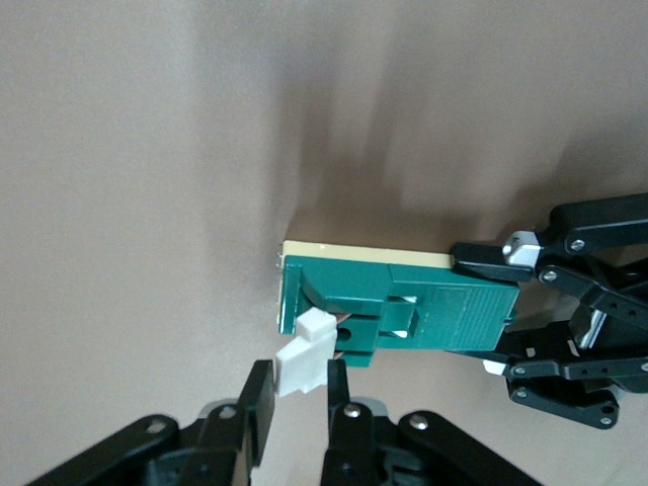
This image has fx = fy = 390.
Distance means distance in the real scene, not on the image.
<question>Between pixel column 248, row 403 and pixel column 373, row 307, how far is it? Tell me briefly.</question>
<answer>Looks like 70 mm.</answer>
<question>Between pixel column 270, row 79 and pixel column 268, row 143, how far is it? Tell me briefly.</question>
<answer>Looks like 28 mm.</answer>
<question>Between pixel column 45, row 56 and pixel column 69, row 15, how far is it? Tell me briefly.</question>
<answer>Looks like 20 mm.</answer>
